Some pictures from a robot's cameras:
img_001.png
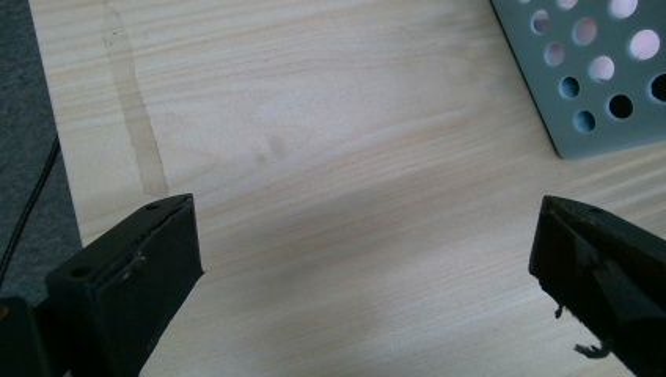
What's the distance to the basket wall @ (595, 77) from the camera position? ~0.126 meters
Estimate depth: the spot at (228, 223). ~0.140 meters
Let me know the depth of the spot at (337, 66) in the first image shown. ~0.154 meters
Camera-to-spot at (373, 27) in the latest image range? ~0.158 meters
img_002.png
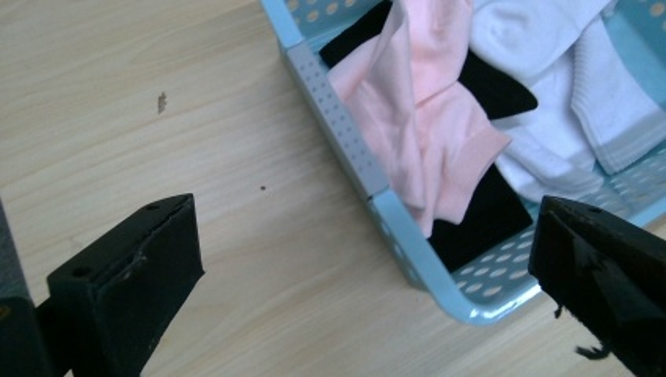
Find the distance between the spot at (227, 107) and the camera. ~0.237 meters
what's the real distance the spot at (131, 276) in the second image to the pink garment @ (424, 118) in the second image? ~0.191 meters
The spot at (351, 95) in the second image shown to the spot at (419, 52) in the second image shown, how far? ~0.053 meters
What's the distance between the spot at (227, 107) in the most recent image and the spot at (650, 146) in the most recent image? ~0.298 meters
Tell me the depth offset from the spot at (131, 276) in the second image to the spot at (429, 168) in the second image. ~0.145 meters
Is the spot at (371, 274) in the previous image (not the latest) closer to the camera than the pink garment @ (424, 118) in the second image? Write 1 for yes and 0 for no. 1
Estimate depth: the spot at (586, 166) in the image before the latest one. ~0.159 meters
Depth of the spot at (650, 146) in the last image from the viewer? ~0.237 meters
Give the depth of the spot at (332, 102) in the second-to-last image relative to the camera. ~0.151 meters
